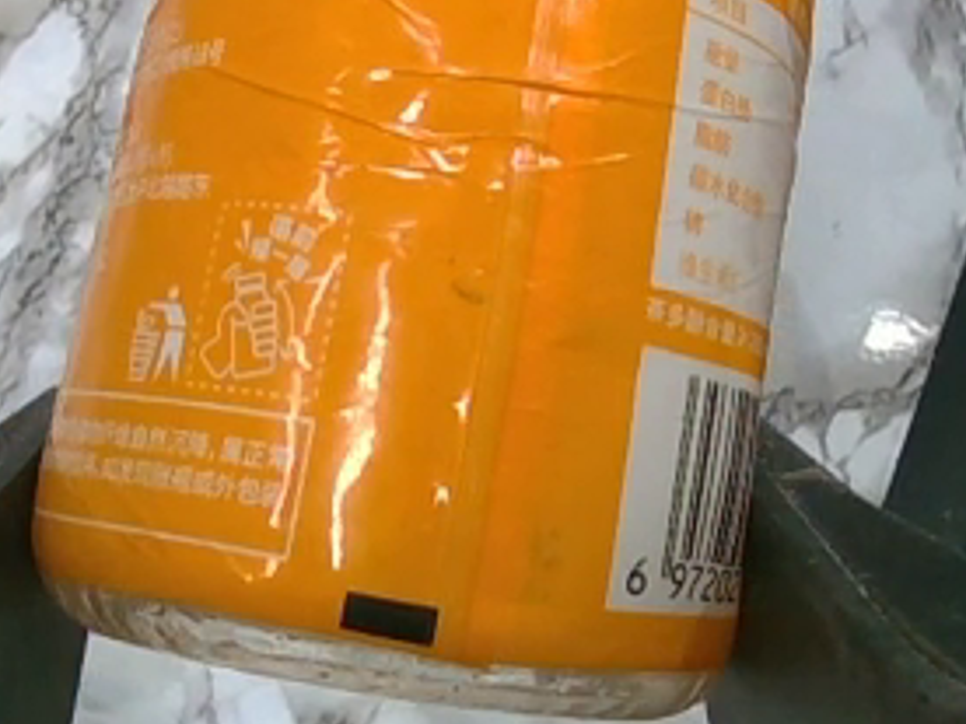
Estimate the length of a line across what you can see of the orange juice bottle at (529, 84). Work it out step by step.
Physical span ≈ 5.6 cm
Opposite edges: (154, 4), (791, 140)
Span in pixels = √((791 − 154)² + (140 − 4)²) = 651 px
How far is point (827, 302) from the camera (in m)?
0.423
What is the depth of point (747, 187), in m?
0.111
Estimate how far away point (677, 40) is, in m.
0.107
